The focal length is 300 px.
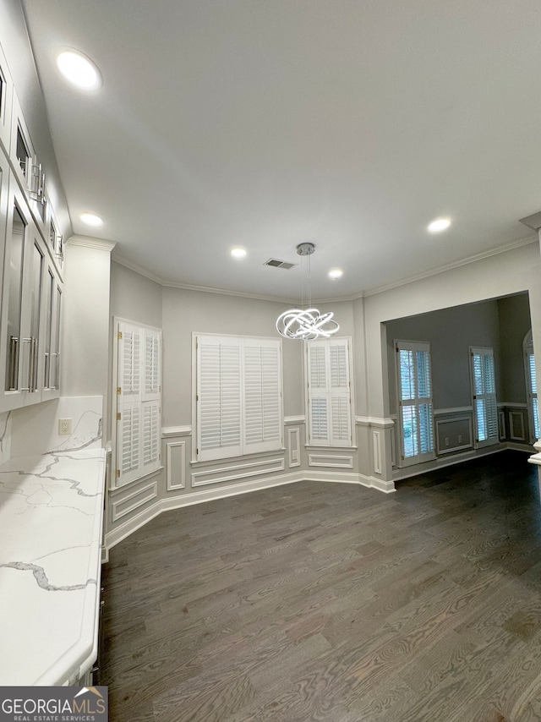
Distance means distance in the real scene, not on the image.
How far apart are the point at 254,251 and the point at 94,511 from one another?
8.32ft

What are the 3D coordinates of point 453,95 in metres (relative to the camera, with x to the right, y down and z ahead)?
(0.86, -1.25, 1.41)

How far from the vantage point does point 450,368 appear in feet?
19.0

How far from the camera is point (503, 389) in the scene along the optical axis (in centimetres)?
690

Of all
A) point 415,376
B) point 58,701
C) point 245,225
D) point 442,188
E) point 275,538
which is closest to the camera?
point 58,701

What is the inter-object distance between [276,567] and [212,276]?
10.3 feet

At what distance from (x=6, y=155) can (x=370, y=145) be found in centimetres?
170

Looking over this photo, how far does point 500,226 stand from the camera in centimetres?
259

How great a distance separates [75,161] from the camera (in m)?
1.78

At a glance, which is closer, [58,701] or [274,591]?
[58,701]

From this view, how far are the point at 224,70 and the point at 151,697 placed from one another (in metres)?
2.96

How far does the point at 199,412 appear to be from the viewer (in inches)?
155

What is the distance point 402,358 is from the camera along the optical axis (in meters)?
5.00

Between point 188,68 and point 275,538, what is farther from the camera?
point 275,538

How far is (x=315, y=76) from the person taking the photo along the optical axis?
4.29 ft

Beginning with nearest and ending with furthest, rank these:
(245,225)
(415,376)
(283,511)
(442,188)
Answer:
(442,188) < (245,225) < (283,511) < (415,376)

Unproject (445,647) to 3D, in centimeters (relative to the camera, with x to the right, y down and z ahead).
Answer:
(103, 169, 176)

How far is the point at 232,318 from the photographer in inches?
170

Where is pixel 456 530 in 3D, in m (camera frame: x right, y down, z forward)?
(1.93, 1.76, 3.09)

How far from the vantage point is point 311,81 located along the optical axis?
1329 millimetres

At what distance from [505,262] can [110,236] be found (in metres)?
3.77

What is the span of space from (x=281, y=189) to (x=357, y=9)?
1017 mm

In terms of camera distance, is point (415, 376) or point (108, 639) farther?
point (415, 376)
